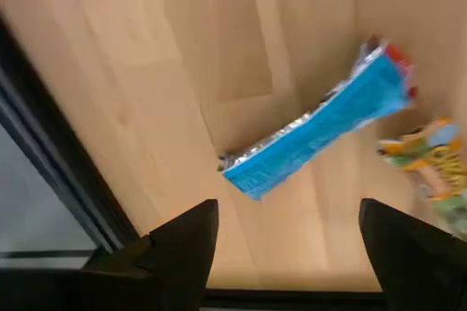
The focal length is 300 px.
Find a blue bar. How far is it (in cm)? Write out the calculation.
Location: (317, 127)
Opposite edges: (247, 195), (403, 62)
Size in pixels = sqrt((403 - 247)**2 + (195 - 62)**2) = 205 px
Physical size ~ 10.7 cm
Distance from the camera = focal length * physical size / size in pixels = 300 * 10.7 / 205 = 15.7 cm
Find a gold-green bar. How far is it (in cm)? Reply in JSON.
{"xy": [448, 182], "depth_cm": 16.3}
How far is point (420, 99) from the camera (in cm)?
15.4
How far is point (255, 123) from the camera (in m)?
0.178
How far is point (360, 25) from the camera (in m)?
0.140
